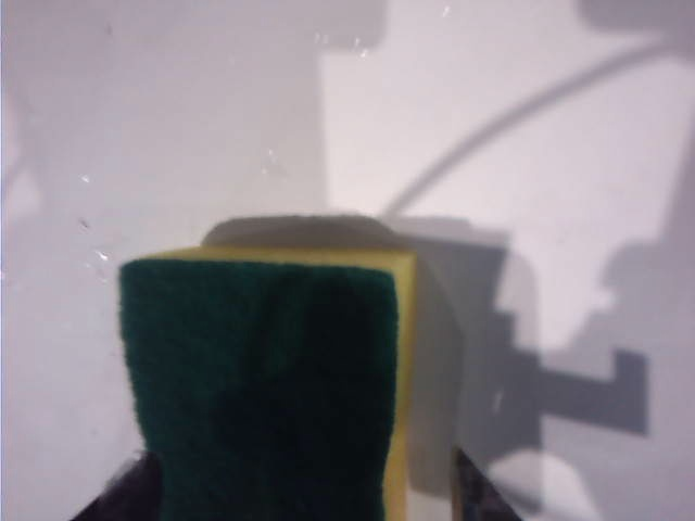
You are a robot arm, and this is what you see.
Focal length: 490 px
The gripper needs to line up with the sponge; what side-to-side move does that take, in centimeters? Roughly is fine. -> 1 to the left
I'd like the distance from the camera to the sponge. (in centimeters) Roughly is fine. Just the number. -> 11
